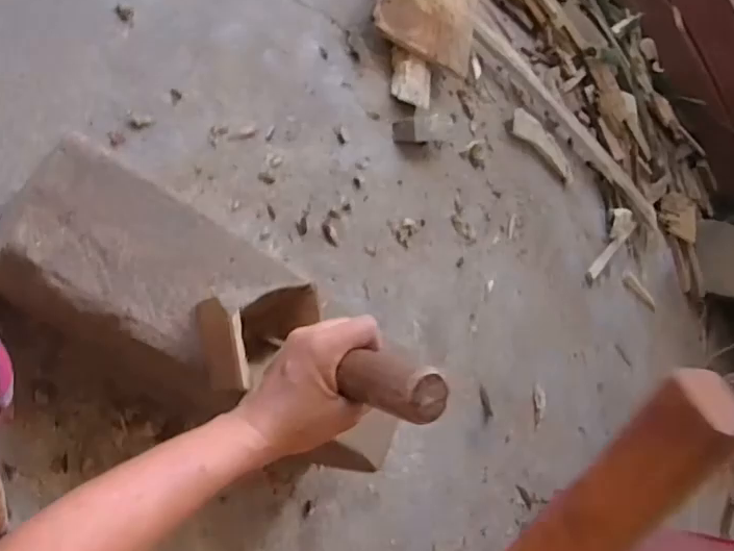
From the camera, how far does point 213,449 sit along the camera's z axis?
382 mm

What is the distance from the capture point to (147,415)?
2.165ft

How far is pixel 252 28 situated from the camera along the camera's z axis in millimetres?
864

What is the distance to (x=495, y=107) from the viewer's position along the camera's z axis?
1.269m

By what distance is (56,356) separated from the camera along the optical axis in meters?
0.613

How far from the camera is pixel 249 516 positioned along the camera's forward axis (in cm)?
73.4

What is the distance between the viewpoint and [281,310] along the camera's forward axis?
57.8cm

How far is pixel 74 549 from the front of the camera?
0.281 metres
